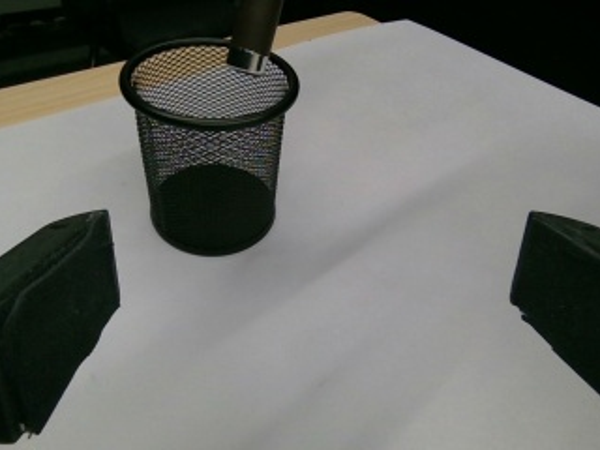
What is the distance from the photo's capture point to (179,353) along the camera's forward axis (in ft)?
0.680

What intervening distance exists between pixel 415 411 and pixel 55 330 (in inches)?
7.25

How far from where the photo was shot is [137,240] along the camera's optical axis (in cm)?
25.3

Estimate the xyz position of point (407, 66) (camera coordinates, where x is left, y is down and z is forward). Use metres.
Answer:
(-0.125, -0.184, 0.474)

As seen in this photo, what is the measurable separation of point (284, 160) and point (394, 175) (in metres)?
0.090

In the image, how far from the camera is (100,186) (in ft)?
0.922

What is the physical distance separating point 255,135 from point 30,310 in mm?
149

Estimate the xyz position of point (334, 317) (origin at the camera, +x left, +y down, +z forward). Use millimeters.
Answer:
(-20, 53, 234)

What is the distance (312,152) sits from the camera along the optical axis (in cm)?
33.7

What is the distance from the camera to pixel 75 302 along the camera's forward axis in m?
0.073

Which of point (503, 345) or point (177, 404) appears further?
point (503, 345)

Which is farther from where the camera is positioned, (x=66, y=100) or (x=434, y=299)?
(x=66, y=100)

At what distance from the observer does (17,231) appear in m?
0.245

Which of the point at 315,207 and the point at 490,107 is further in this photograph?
the point at 490,107

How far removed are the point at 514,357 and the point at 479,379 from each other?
1.14 inches

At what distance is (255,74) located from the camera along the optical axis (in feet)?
0.588

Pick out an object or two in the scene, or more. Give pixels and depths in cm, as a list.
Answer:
- cup (210,169): 20.3 cm

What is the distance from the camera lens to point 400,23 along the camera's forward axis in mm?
568
